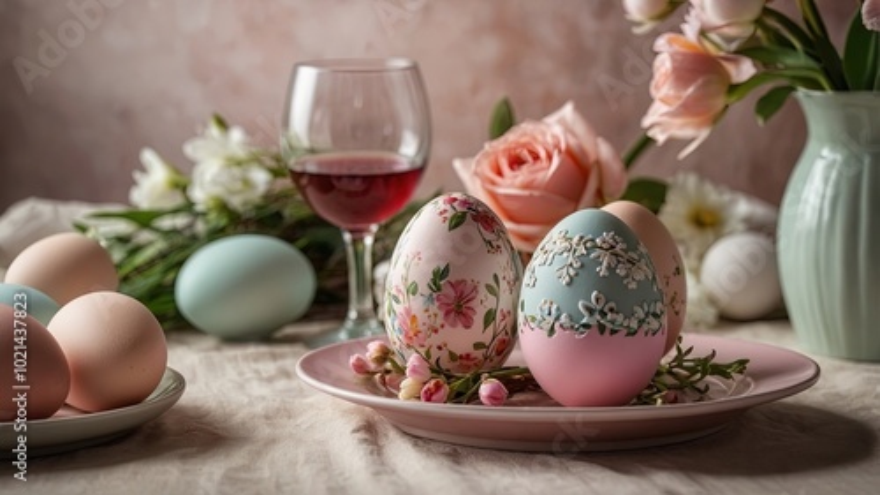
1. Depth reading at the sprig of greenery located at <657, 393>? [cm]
approximately 83.8 centimetres
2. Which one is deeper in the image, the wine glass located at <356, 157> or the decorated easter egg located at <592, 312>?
the wine glass
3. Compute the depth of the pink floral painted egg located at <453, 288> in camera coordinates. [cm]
approximately 83.7 centimetres
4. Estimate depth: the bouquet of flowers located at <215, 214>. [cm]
approximately 115.8 centimetres
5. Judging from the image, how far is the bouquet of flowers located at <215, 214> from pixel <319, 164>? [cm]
approximately 13.1 centimetres
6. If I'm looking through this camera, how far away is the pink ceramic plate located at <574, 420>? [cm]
approximately 78.7 centimetres
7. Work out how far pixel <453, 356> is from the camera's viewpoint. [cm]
approximately 84.5 centimetres
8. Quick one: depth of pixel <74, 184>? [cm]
approximately 147.0 centimetres
